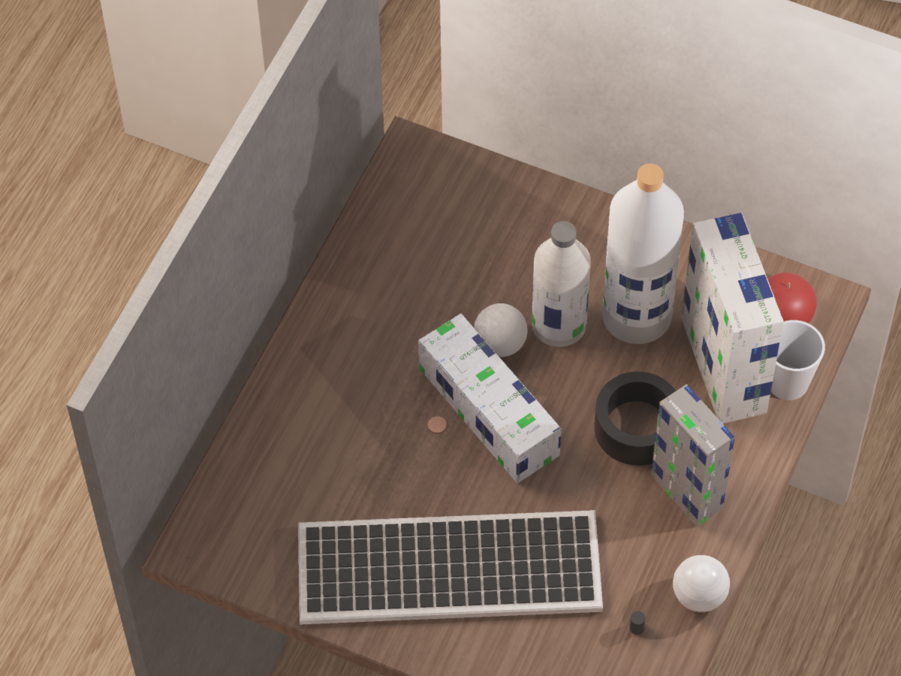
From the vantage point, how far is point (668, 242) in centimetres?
327.8

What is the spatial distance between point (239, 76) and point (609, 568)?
55.26 inches

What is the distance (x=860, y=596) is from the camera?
4.25 meters

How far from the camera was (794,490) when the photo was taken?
14.255 ft

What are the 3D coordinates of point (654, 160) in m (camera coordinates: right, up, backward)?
(0.279, 0.243, -3.781)

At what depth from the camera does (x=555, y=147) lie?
3.86 meters

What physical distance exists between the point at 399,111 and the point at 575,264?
1.46 m

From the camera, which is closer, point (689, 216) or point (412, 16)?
point (689, 216)

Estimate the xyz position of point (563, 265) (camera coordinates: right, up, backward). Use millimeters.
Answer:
(136, 87, -3320)

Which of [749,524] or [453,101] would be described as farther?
[453,101]

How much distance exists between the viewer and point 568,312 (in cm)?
339.1

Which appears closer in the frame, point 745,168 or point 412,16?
point 745,168

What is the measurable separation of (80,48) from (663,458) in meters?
1.87

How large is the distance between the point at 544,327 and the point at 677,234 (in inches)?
9.45

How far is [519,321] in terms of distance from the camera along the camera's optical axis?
3412 mm

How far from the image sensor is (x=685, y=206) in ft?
12.60

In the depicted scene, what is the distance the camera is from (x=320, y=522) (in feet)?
10.89
